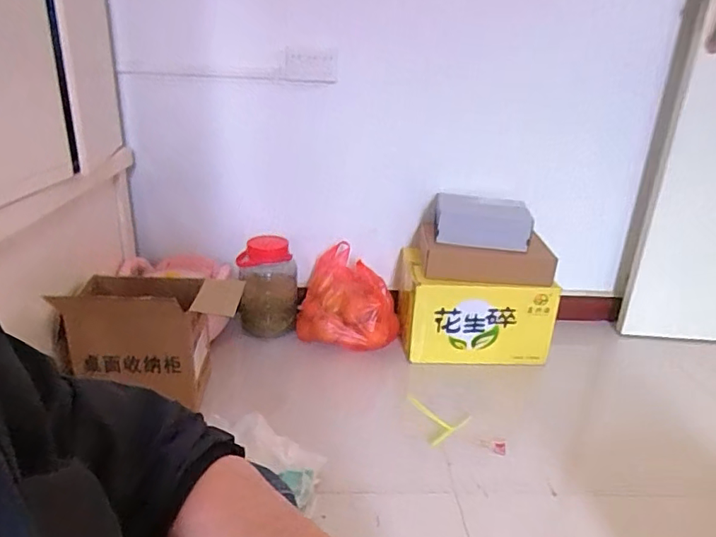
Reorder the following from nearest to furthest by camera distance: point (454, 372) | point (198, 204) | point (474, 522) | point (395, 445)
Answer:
point (474, 522) → point (395, 445) → point (454, 372) → point (198, 204)

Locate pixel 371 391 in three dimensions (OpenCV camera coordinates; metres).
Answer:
(0.036, 0.332, 1.450)

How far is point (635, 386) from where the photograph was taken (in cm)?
175.4

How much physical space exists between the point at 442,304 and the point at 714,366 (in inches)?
38.10

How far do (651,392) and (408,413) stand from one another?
90.7 cm

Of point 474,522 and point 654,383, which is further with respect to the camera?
point 654,383

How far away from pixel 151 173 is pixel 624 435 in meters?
1.493

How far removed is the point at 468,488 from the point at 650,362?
0.955 m

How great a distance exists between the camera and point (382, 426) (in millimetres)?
1363

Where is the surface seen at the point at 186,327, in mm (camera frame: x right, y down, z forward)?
(-364, 125, 1134)

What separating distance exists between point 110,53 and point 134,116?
242 mm

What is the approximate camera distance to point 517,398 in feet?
4.626

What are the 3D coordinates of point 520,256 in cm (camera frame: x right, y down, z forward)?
(42.5, -3.0, 140.1)

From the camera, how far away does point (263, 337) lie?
1538 mm

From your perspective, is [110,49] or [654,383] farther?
[654,383]

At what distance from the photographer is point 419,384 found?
4.742 feet

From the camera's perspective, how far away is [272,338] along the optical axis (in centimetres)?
157.1

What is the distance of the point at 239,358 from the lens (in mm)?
1545

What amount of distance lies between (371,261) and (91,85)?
0.901 meters

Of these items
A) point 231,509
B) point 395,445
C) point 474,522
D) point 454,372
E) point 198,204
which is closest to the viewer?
point 231,509

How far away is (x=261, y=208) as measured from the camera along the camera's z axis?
1.667 metres

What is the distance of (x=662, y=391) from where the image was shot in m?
1.730

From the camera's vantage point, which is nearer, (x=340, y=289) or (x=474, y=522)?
(x=474, y=522)
